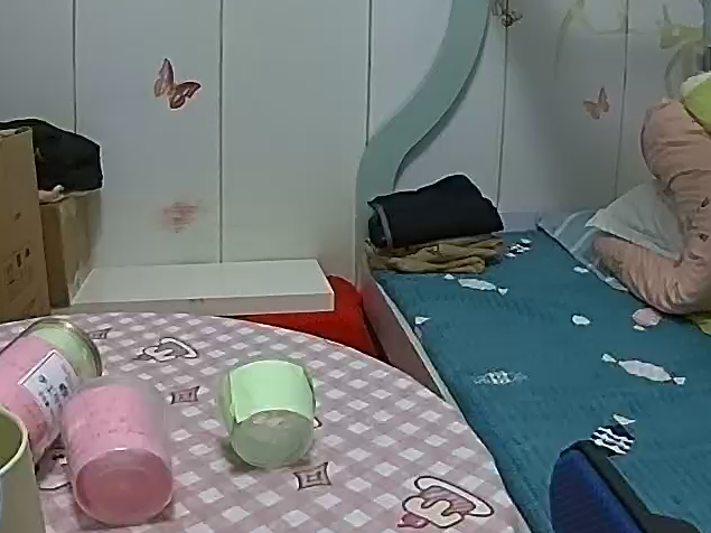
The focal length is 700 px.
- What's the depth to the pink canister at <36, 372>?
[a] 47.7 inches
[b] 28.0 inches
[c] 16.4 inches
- c
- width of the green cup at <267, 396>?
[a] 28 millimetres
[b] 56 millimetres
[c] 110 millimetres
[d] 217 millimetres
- b
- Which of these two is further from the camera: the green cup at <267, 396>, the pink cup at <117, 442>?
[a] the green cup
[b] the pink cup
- a
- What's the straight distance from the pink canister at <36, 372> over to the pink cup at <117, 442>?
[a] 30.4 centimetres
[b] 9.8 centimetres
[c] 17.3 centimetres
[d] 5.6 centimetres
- b
